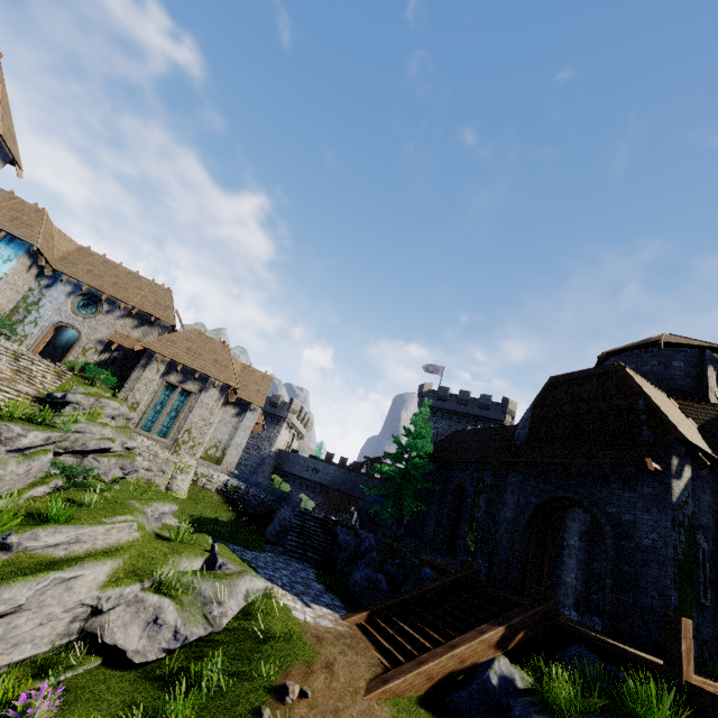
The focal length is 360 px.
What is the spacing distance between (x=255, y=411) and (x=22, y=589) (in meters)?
23.2

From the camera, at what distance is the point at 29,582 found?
6336 millimetres

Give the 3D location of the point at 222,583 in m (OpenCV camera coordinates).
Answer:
(-3.42, 5.65, 9.02)

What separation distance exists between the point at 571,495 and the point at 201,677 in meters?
12.2

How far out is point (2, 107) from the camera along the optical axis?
24.6 m

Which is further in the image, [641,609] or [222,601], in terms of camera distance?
[641,609]

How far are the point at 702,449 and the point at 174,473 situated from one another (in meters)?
25.9

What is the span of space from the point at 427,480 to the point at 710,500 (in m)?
16.2

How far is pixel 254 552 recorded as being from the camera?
14891mm

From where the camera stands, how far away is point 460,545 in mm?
20422

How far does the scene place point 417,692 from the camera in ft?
24.9

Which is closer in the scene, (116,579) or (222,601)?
(116,579)

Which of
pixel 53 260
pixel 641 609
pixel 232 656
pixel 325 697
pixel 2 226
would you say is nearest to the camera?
pixel 325 697

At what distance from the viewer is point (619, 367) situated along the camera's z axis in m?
13.7

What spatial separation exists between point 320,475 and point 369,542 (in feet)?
107

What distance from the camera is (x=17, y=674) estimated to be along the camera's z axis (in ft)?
21.2

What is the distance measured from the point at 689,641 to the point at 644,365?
12.5 meters

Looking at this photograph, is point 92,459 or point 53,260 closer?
point 92,459

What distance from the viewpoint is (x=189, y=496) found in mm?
23531

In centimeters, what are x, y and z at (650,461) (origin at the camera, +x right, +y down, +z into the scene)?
(859, 303, 1059)

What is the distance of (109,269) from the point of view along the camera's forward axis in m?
28.2

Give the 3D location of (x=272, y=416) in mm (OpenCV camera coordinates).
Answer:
(-12094, 8037, 49938)

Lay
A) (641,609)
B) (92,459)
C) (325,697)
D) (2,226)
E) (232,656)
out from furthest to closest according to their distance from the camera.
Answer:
(2,226) → (92,459) → (641,609) → (232,656) → (325,697)
